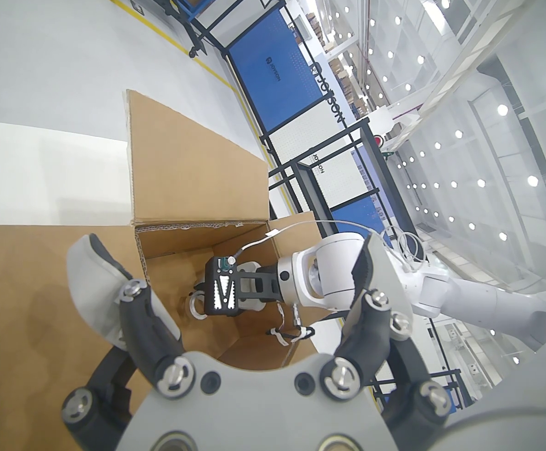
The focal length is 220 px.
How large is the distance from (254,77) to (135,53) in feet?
7.181

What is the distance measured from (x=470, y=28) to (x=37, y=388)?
17.096ft

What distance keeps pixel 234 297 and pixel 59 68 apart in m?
1.477

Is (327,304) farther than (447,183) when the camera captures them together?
No

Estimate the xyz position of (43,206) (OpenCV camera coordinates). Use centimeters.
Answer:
(-29.0, -2.5, 24.7)

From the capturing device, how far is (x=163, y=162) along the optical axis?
0.219 meters

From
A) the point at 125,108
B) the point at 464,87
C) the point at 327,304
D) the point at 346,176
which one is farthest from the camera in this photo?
the point at 464,87

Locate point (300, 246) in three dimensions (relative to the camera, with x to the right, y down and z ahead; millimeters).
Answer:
(58, 45, 478)

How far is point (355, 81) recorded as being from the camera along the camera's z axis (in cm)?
493.6

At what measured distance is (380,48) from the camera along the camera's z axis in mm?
4614

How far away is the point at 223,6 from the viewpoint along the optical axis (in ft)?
8.802

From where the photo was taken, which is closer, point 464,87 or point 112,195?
point 112,195

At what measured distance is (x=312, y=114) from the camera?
3.128 meters

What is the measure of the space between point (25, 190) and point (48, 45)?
1353mm

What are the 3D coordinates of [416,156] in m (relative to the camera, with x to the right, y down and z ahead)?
(3.564, -1.699, 5.526)

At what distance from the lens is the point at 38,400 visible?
0.096 metres

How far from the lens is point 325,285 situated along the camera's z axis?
294 millimetres

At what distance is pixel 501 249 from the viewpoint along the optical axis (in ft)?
14.546

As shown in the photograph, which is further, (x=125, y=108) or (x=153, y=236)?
(x=153, y=236)

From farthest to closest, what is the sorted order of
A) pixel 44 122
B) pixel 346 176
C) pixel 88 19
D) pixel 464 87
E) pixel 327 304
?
pixel 464 87
pixel 346 176
pixel 88 19
pixel 44 122
pixel 327 304

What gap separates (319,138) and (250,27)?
1999 mm

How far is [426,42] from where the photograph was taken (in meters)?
3.727

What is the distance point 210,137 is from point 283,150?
3.251 metres
